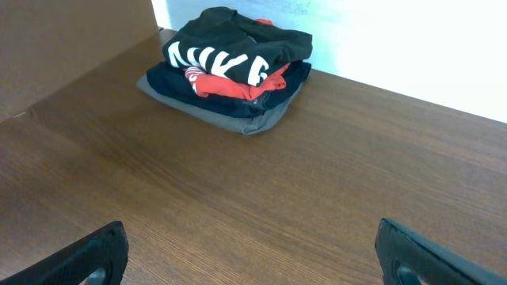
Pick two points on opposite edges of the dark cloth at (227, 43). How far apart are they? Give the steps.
True span ≈ 23.8 cm
Edges: (178, 32), (296, 60)
Apparent span = sqrt((296 - 178)^2 + (60 - 32)^2) = 121 px
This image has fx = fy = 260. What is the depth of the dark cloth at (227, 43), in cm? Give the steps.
Depth = focal length * true span / apparent span = 260 * 23.8 / 121 = 51.1 cm
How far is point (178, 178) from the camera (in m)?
0.393
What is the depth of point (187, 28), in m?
0.509
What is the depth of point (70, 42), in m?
0.533
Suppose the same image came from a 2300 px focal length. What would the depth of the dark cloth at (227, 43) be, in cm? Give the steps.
Depth = focal length * true span / apparent span = 2300 * 23.8 / 121 = 452.4 cm
